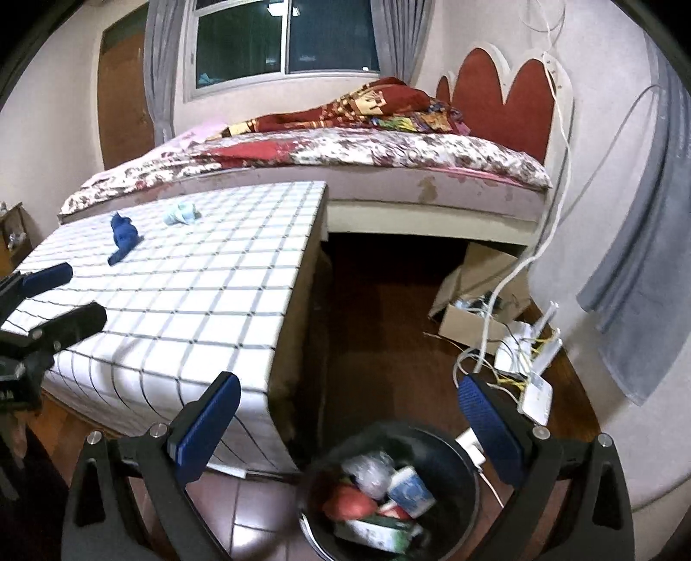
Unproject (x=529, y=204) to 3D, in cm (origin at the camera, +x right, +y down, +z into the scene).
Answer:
(57.3, -29.3, 65.9)

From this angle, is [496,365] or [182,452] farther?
[496,365]

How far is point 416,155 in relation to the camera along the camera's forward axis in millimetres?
609

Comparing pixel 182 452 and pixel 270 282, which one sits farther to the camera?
pixel 270 282

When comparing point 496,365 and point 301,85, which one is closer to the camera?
point 496,365

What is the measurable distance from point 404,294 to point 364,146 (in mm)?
534

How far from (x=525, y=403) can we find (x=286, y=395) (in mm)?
654

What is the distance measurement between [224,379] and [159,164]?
0.857 metres

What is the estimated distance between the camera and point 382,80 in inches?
50.30

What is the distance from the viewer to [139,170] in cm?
59.0

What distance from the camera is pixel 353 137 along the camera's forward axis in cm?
65.3

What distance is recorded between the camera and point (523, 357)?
0.668m

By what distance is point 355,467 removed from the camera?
37.1 cm

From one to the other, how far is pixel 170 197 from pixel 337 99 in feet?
4.818

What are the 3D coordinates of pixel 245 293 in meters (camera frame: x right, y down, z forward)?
(-0.104, -0.004, 0.253)

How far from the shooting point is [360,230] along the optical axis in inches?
29.15

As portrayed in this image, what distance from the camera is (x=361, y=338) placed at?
78.9 centimetres

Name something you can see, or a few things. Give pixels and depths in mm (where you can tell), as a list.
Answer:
- grey curtain (648, 268)
- bed (367, 156): 600 mm
- table (207, 276): 280 mm
- cardboard box (471, 319): 705 mm
- black trash bin (458, 466): 305 mm
